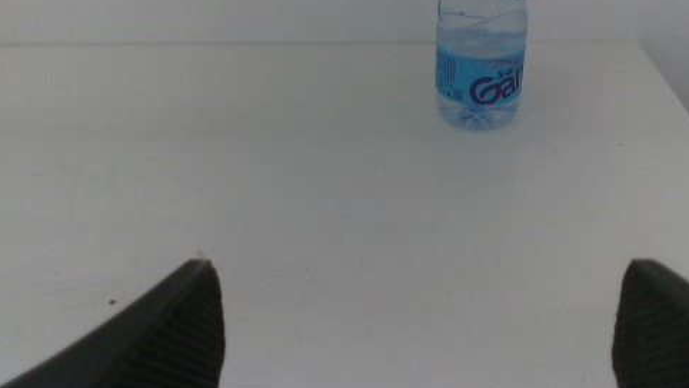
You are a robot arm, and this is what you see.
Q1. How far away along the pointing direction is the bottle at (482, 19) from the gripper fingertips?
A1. 34.2 cm.

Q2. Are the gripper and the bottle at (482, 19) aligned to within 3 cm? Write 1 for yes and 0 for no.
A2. 0

